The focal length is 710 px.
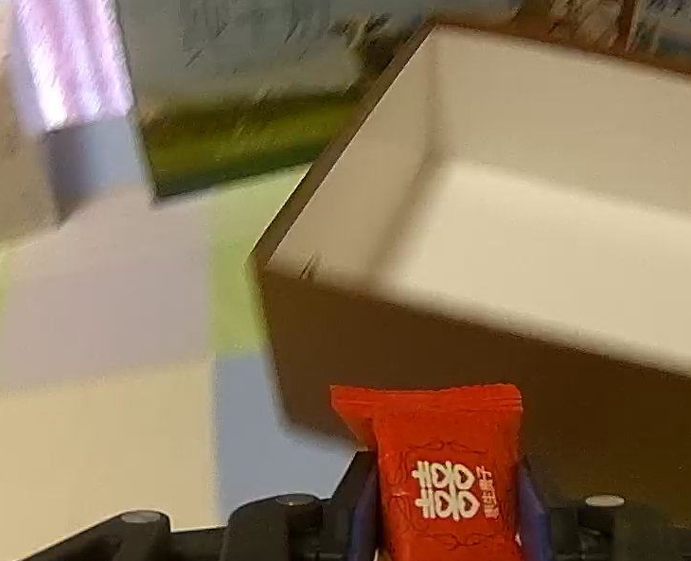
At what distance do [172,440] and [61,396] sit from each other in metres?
0.077

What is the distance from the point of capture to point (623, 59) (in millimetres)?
395

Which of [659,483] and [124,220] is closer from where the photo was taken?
[659,483]

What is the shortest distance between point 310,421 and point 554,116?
0.838 ft

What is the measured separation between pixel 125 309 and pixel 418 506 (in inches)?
12.64

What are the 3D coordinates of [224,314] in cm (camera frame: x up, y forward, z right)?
(-2.0, 41.1, -7.1)

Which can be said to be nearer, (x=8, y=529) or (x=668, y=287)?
(x=8, y=529)

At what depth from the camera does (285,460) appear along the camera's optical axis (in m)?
0.342

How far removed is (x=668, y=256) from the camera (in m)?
0.425

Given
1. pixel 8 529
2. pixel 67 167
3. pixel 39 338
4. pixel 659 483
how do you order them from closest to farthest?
pixel 659 483
pixel 8 529
pixel 39 338
pixel 67 167

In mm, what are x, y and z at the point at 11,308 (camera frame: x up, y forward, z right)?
(-17, 423, -218)

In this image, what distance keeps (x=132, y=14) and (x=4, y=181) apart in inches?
5.62

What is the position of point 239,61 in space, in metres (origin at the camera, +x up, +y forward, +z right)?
(0.138, 0.429, -0.070)

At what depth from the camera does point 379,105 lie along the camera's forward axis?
36.9 centimetres

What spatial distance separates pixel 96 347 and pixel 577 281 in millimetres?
292

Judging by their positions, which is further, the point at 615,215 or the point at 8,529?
the point at 615,215

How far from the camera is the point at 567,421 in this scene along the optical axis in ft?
0.861

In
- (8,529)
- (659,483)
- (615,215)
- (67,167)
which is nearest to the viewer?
(659,483)

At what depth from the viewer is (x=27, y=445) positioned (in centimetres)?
35.2

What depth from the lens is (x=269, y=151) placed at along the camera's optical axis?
1.600 ft

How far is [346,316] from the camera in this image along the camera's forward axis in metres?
0.267

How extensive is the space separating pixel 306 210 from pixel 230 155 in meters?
0.191

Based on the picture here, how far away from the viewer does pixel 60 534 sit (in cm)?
31.5
